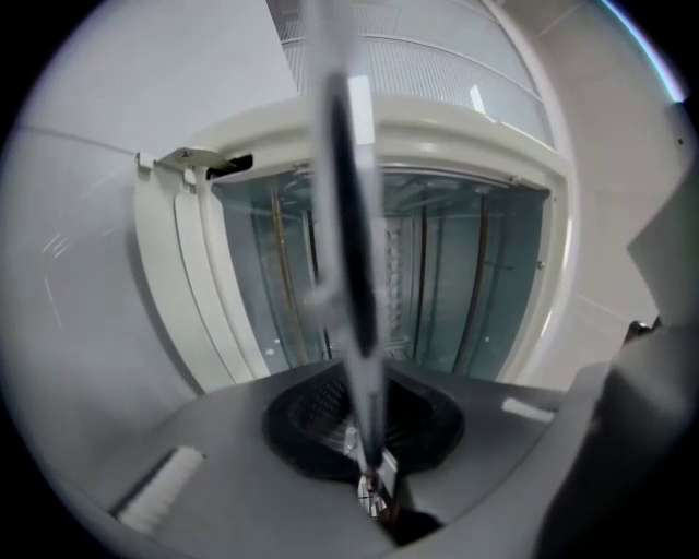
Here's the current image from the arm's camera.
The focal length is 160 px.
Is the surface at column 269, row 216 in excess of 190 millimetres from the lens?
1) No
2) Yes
1)

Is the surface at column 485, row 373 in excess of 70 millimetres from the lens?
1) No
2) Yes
2)

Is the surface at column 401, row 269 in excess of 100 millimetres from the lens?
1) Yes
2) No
1)

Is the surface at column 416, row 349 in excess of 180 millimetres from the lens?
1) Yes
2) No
1)

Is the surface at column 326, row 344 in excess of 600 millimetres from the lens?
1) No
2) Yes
1)

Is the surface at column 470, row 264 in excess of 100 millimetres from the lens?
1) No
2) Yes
2)

